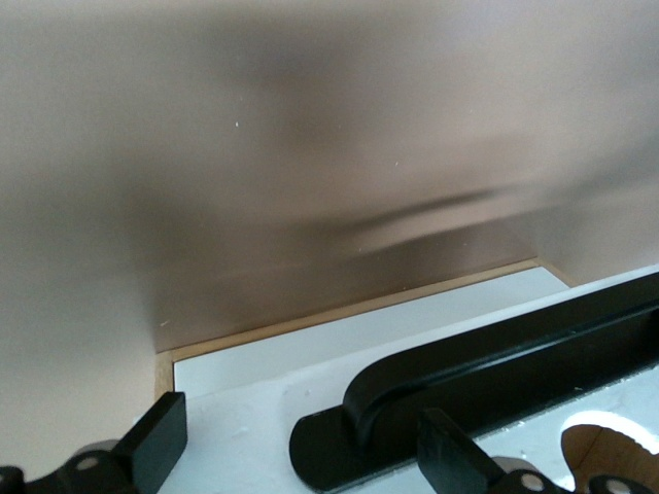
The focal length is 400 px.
Can you estimate how far the spot at pixel [199, 216] is from the spot at pixel [454, 94] (inches)?
Answer:
about 6.9 inches
Report the depth value at the spot at pixel [454, 94]. I need it in inches.
Answer:
about 9.8 inches
I want the one farther from the camera, the spot at pixel [310, 220] or the spot at pixel [425, 423].
Answer:
the spot at pixel [310, 220]
distance camera the spot at pixel [375, 102]
I need it in inches.
Answer:
about 9.2 inches
Which is the closer of the two, the spot at pixel [199, 216] or the spot at pixel [592, 137]?
Answer:
the spot at pixel [199, 216]
How long would a straight line from the spot at pixel [565, 258] to the spot at pixel [592, 137] be (inches)?
Answer:
about 5.3 inches
distance camera the spot at pixel [565, 258]
I need it in inches.
Answer:
about 15.9 inches
